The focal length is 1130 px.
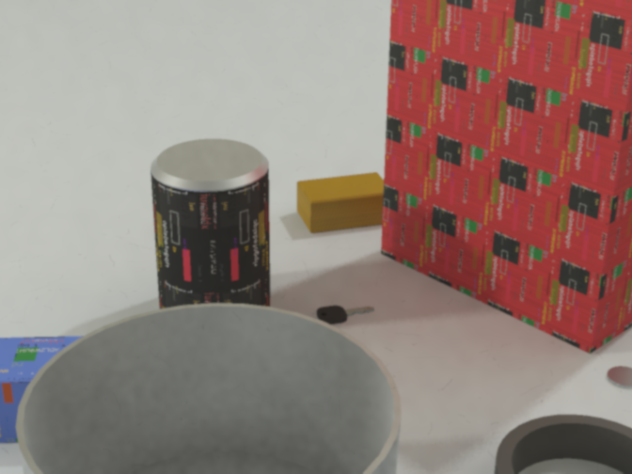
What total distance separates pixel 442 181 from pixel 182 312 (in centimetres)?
24.9

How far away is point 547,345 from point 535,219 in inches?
3.20

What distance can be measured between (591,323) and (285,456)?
219mm

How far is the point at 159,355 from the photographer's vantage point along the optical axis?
1.906ft

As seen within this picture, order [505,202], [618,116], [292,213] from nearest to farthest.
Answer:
1. [618,116]
2. [505,202]
3. [292,213]

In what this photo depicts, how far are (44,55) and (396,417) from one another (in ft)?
2.76

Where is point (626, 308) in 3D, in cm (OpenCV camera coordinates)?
(19.8, 4.5, 72.5)

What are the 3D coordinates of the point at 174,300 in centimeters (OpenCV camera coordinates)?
(-9.0, 4.0, 71.8)

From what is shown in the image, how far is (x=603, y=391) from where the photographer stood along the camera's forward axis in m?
0.68

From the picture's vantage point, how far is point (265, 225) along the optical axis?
2.335 ft

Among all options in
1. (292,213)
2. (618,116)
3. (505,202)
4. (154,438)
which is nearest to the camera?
(154,438)

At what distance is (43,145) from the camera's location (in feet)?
3.28

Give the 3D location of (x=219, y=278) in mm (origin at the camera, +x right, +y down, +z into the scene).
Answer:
(-60, 26, 702)

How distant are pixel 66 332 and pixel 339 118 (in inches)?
16.43

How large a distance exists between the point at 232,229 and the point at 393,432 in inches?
9.34

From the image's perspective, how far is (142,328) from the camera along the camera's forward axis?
1.868 ft

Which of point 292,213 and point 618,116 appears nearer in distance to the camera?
point 618,116

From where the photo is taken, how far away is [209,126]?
1042 millimetres

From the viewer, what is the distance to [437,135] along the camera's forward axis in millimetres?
746

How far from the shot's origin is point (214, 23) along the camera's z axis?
1.32 m

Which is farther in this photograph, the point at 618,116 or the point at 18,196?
the point at 18,196

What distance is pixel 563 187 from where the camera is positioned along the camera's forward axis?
685mm
